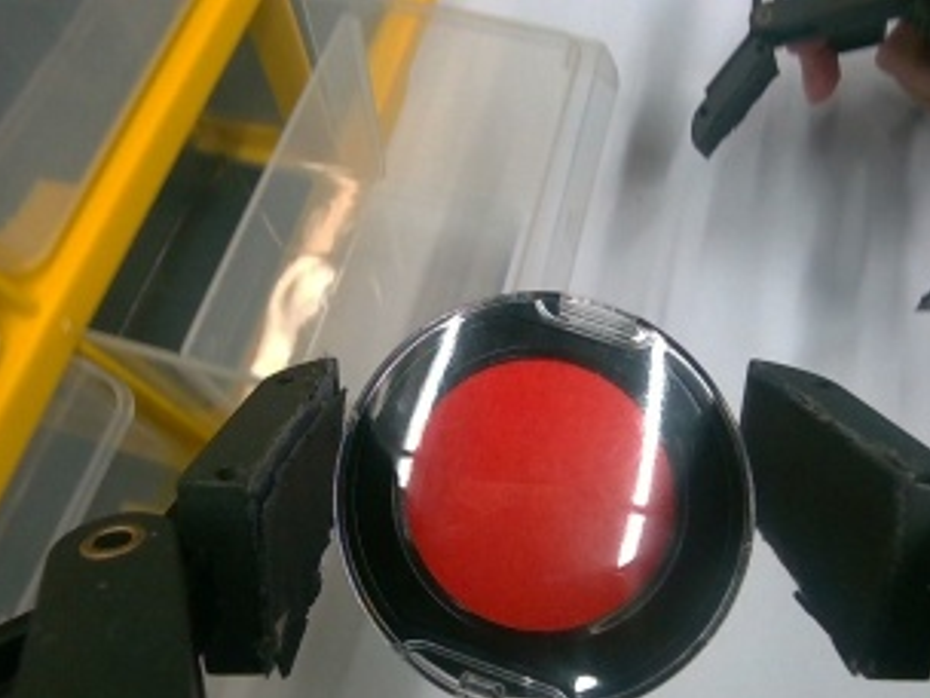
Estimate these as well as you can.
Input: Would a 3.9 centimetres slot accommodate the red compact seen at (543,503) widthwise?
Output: no
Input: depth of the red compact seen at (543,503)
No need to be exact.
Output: 8 centimetres
